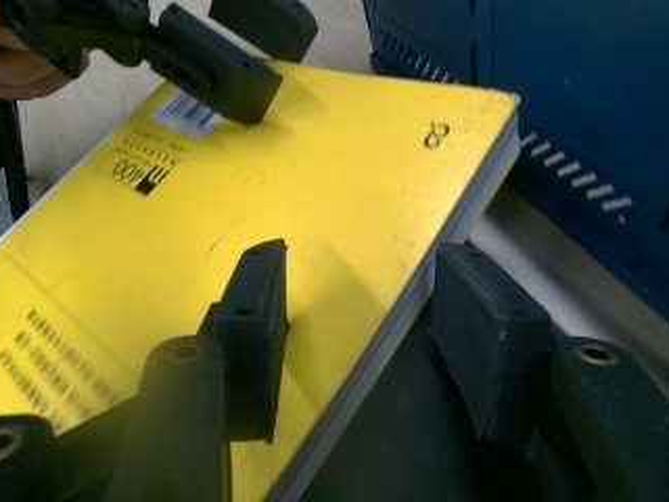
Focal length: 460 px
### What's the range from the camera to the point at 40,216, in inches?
6 inches

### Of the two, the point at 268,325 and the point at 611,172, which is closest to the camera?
the point at 268,325

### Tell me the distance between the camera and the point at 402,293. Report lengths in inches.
4 inches

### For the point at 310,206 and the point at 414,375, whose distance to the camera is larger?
the point at 414,375

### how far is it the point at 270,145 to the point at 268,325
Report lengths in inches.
3 inches

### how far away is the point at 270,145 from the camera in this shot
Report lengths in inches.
6 inches

